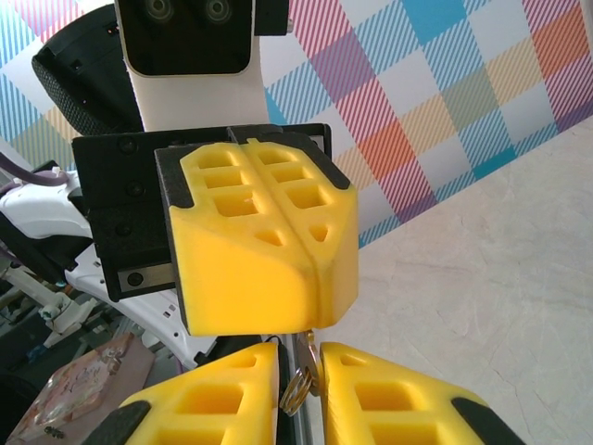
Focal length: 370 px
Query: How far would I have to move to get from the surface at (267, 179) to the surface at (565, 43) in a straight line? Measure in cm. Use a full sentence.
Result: The direct distance between the surface at (267, 179) and the surface at (565, 43) works out to 79.3 cm.
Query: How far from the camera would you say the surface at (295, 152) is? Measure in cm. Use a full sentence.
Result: In this image, the depth of the surface at (295, 152) is roughly 11.6 cm.
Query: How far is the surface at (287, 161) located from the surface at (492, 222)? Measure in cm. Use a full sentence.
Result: The Euclidean distance from the surface at (287, 161) to the surface at (492, 222) measures 54.5 cm.
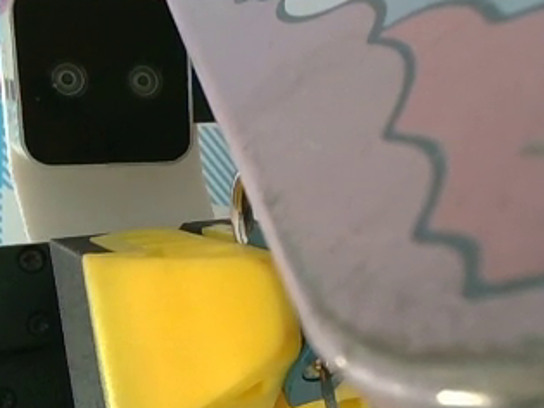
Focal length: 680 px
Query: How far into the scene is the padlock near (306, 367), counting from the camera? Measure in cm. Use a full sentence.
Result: The camera's distance to the padlock near (306, 367) comes out to 10.0 cm.
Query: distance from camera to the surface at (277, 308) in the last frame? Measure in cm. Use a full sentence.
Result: Looking through the camera, the surface at (277, 308) in the last frame is about 9.7 cm away.
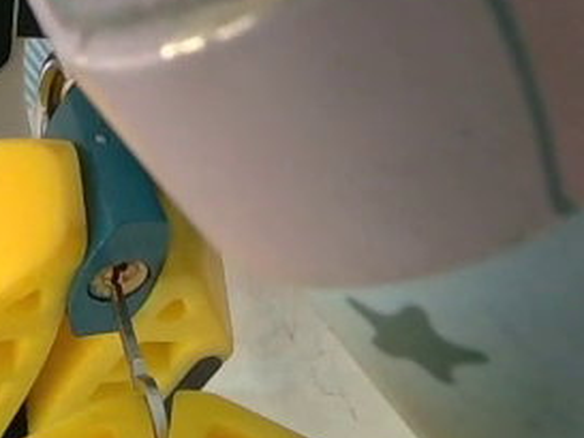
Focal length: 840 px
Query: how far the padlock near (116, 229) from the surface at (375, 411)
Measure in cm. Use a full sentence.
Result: The vector from the padlock near (116, 229) to the surface at (375, 411) has a length of 18.5 cm.
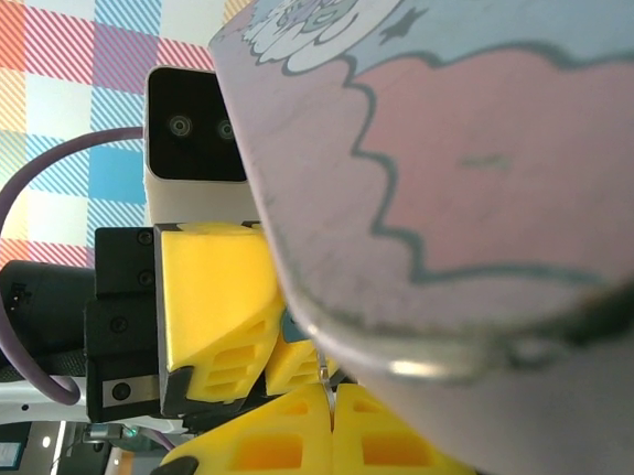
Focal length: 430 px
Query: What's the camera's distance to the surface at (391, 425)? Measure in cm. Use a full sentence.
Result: Seen from the camera, the surface at (391, 425) lies at a depth of 7.2 cm.
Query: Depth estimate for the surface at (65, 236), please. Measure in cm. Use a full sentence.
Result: From the lens, the surface at (65, 236) is about 71.6 cm away.
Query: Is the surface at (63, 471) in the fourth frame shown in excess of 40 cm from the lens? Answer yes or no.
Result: Yes
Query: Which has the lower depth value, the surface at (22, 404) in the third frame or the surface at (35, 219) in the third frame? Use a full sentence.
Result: Of the surface at (22, 404) in the third frame and the surface at (35, 219) in the third frame, the lower depth value goes to the surface at (35, 219) in the third frame.
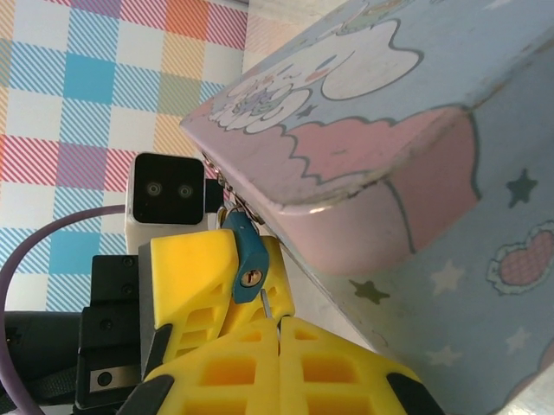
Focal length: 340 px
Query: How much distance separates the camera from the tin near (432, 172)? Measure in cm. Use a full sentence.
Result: Along the camera's viewing axis, the tin near (432, 172) is 5.1 cm out.
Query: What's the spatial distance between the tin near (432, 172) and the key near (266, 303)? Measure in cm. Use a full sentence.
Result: The distance from the tin near (432, 172) to the key near (266, 303) is 9.4 cm.
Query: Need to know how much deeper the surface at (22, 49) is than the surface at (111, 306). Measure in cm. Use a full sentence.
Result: Relative to the surface at (111, 306), the surface at (22, 49) is further back by 47.2 cm.
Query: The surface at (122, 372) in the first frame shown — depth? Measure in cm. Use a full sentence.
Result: The camera's distance to the surface at (122, 372) in the first frame shown comes out to 71.4 cm.
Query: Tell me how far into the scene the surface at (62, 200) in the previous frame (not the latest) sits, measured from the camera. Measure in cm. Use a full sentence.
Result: The surface at (62, 200) in the previous frame (not the latest) appears at a camera distance of 69.6 cm.
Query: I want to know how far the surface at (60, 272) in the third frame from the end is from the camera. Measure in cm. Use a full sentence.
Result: Looking through the camera, the surface at (60, 272) in the third frame from the end is about 10.3 cm away.
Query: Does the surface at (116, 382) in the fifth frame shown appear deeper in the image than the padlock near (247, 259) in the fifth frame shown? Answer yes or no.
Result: Yes
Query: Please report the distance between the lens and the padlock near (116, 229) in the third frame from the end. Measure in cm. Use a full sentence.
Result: The distance from the camera to the padlock near (116, 229) in the third frame from the end is 10.0 cm.
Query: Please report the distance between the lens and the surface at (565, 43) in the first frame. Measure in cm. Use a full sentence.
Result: The surface at (565, 43) in the first frame is at a depth of 64.1 cm.
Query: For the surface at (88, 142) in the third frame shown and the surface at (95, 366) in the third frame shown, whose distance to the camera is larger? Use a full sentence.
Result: From the camera's viewpoint, the farther of the surface at (88, 142) in the third frame shown and the surface at (95, 366) in the third frame shown is the surface at (95, 366) in the third frame shown.
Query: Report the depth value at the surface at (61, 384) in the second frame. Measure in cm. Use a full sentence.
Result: The surface at (61, 384) in the second frame lies at roughly 15.7 cm from the camera.
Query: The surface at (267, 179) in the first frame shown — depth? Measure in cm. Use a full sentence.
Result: The depth of the surface at (267, 179) in the first frame shown is 10.1 cm.
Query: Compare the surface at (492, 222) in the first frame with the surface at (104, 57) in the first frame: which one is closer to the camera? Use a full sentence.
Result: Weighing the surface at (492, 222) in the first frame against the surface at (104, 57) in the first frame for camera distance, the nearer is the surface at (104, 57) in the first frame.
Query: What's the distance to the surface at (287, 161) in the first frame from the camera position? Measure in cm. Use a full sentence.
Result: In camera coordinates, the surface at (287, 161) in the first frame has a depth of 11.5 cm.
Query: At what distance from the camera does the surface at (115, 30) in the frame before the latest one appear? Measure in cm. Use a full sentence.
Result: The z-distance from the camera to the surface at (115, 30) in the frame before the latest one is 63.2 cm.
